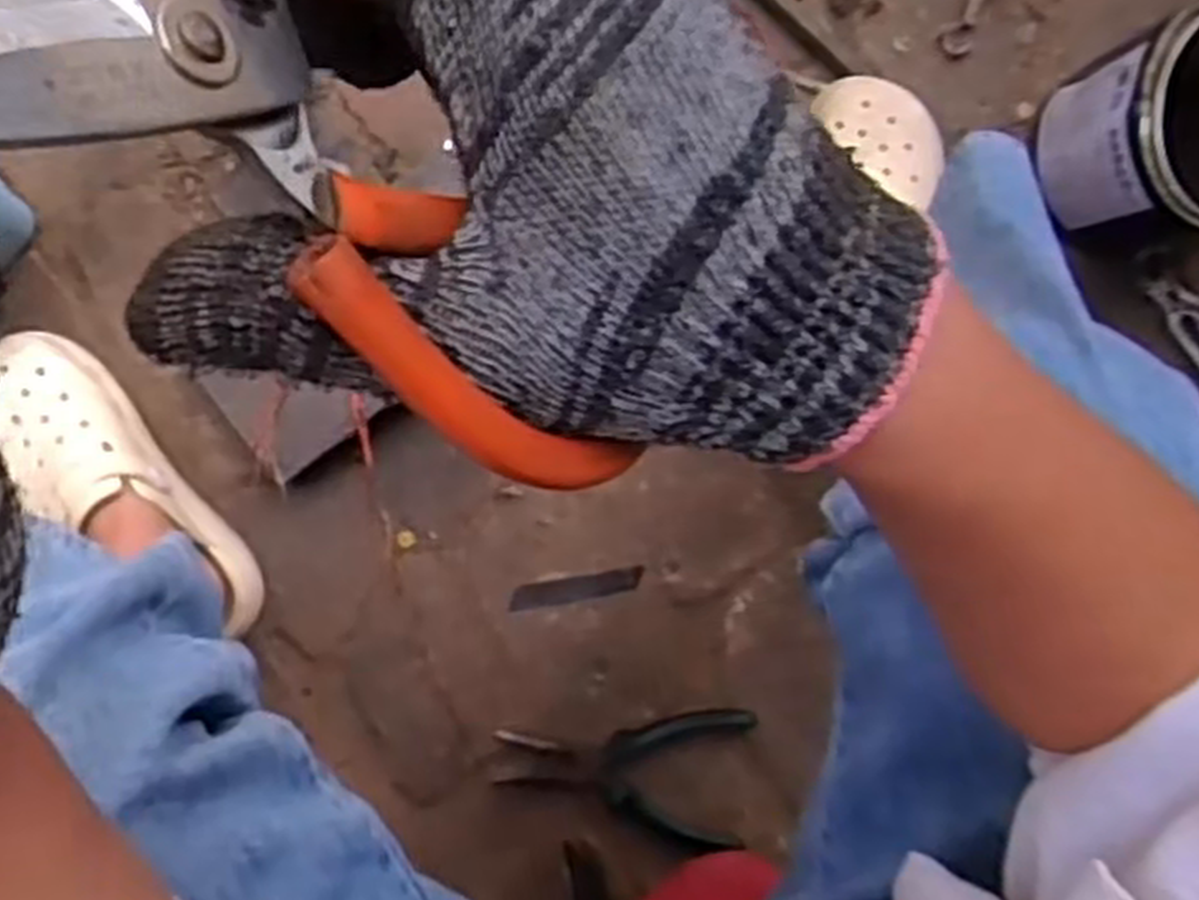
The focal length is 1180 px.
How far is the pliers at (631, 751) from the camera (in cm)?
83.5
